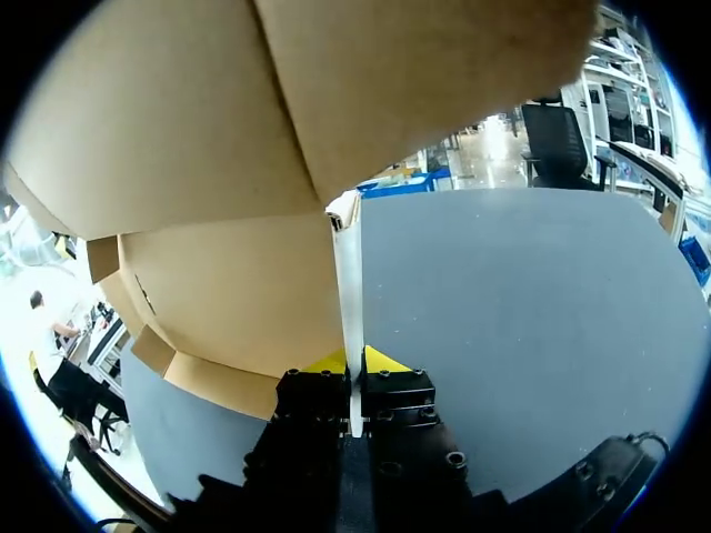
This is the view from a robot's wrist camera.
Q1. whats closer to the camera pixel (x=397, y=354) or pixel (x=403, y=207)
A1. pixel (x=397, y=354)

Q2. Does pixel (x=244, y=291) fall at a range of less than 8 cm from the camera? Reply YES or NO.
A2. NO

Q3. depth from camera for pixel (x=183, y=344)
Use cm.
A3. about 15.7 cm

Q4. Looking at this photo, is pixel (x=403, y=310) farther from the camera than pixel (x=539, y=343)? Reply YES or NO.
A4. YES

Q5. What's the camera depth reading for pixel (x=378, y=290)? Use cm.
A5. about 27.5 cm

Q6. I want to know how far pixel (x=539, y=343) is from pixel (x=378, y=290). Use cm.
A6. about 18.6 cm

